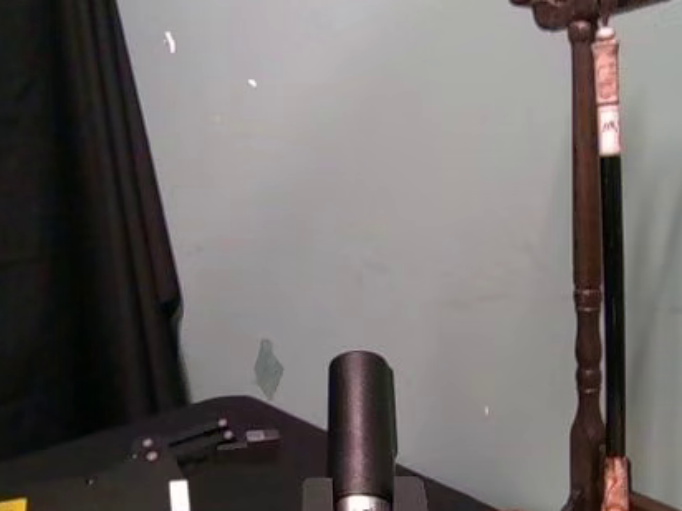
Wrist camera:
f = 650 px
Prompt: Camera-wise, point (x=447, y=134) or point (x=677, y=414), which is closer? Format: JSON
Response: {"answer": "point (x=677, y=414)"}

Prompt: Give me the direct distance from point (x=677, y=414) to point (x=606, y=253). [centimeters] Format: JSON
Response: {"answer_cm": 17.2}

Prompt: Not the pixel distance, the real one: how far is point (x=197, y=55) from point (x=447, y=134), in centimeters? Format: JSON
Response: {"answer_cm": 40.5}

